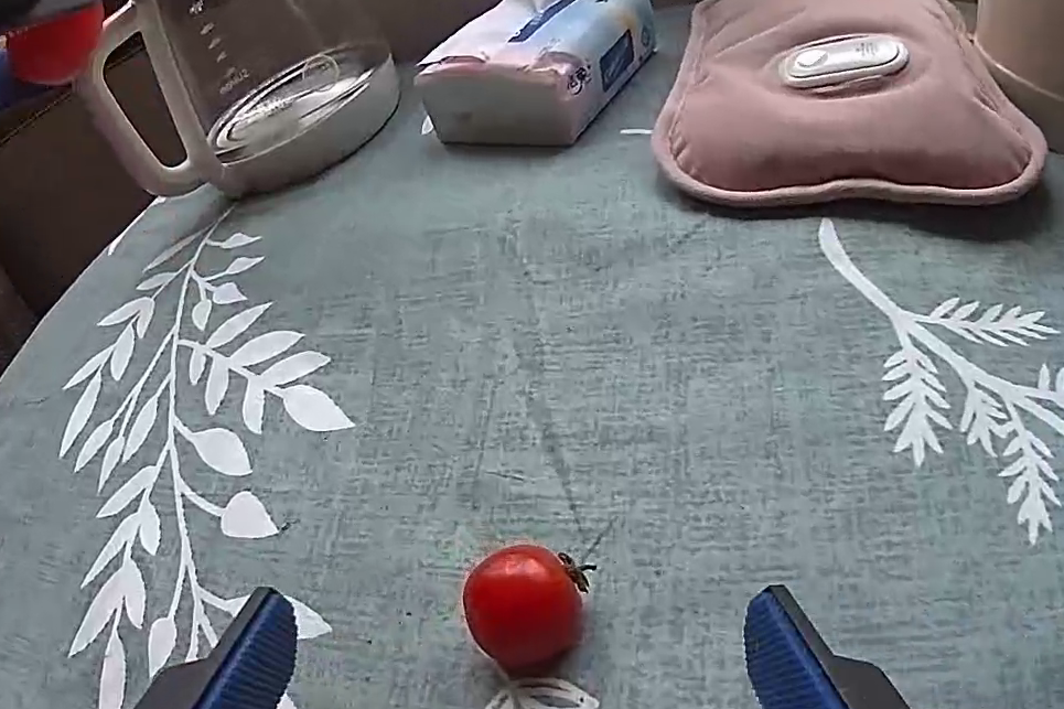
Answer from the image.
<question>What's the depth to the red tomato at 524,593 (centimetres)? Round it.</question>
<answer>16 cm or so.</answer>
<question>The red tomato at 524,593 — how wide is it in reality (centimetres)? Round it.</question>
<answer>Around 3 cm across.</answer>
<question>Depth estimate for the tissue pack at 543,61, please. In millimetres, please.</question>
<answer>Approximately 304 mm.</answer>
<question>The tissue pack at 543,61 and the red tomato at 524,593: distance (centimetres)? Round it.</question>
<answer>roughly 26 cm</answer>
